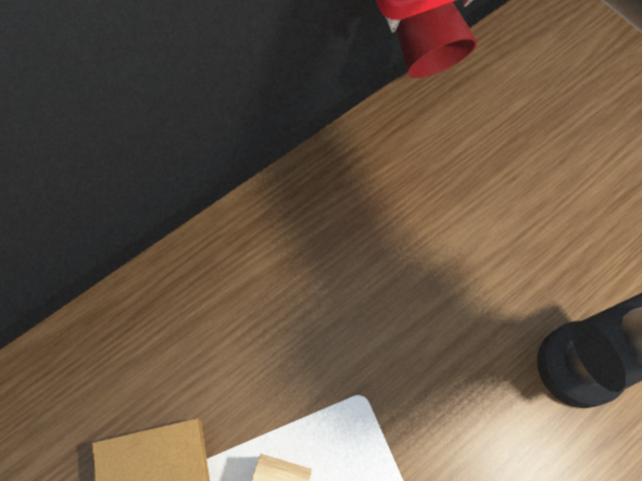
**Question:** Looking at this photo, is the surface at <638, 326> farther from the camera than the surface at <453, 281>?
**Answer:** nope

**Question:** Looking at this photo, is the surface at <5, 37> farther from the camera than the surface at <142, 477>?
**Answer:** nope

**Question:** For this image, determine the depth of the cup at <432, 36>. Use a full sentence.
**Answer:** Seen from the camera, the cup at <432, 36> lies at a depth of 65.3 cm.

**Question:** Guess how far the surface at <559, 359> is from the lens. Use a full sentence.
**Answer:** In camera coordinates, the surface at <559, 359> has a depth of 63.7 cm.

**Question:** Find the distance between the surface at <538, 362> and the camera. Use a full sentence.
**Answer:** In this image, the depth of the surface at <538, 362> is roughly 66.3 cm.

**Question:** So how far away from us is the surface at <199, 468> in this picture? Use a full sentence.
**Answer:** The depth of the surface at <199, 468> is 59.9 cm.

